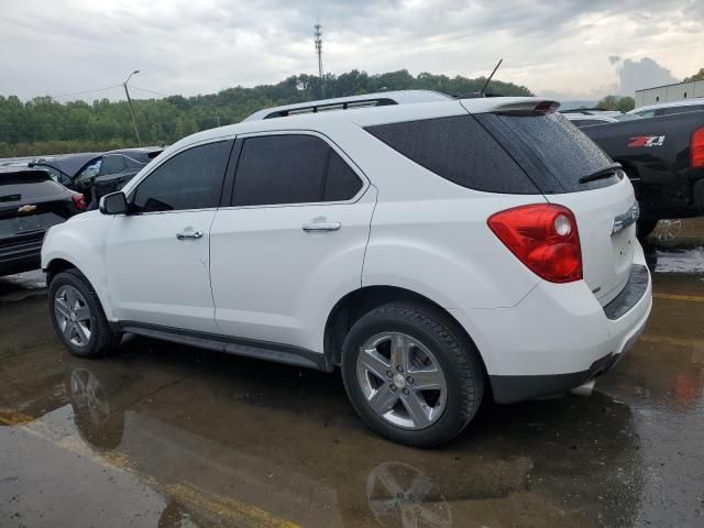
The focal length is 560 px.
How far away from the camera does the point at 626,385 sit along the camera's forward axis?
3.47 metres

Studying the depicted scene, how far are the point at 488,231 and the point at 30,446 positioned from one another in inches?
115

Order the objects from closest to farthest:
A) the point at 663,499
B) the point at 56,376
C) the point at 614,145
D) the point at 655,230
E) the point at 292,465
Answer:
the point at 663,499 < the point at 292,465 < the point at 56,376 < the point at 614,145 < the point at 655,230

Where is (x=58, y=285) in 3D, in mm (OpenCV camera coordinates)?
(-2425, 177, 4645)

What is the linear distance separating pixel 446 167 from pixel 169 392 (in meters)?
2.51

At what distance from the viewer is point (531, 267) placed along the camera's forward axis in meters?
2.46

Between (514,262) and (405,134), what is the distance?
892 millimetres

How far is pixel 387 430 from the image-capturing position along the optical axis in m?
2.99

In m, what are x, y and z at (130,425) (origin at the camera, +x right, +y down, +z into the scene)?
(-1.37, 1.00, 3.47)

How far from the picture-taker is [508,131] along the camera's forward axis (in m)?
2.70

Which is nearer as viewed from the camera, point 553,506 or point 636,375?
point 553,506

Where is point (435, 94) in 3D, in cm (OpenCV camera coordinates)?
(56, -116, 382)

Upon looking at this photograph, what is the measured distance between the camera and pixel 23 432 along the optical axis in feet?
11.4

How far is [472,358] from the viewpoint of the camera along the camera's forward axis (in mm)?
2678

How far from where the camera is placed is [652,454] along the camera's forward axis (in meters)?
2.75

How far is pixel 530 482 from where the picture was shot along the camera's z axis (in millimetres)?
2621

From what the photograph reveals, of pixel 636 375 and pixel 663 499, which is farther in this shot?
pixel 636 375

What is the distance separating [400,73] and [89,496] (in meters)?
12.8

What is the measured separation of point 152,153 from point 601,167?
12.6 m

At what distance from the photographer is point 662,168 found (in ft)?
17.2

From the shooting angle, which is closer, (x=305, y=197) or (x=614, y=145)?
(x=305, y=197)

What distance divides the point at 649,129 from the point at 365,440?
4.25m

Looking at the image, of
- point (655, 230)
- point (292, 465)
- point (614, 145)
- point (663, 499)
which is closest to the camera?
point (663, 499)
